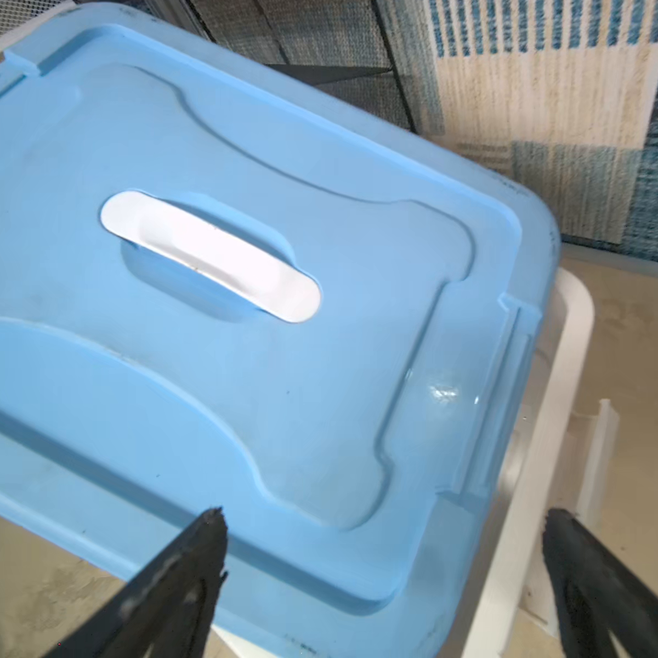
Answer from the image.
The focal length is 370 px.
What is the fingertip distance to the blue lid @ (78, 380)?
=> about 14.6 cm
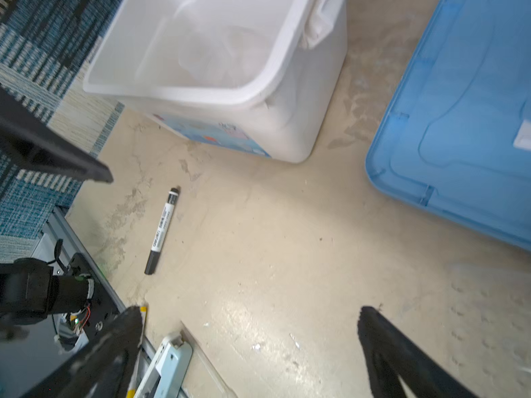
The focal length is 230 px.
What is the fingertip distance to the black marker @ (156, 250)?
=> about 34.0 cm
